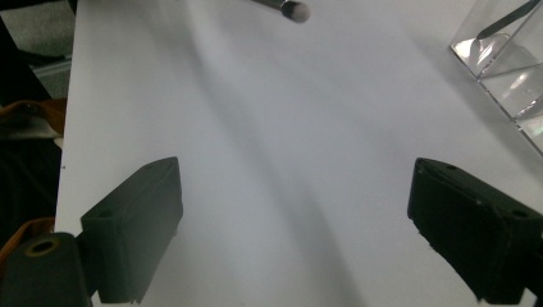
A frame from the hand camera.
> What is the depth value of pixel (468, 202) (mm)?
71 mm.
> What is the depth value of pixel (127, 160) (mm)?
193 mm.
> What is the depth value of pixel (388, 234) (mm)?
162 mm.
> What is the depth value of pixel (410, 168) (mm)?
183 mm.
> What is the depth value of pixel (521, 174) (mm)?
177 mm.
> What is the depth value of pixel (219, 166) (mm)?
188 mm.
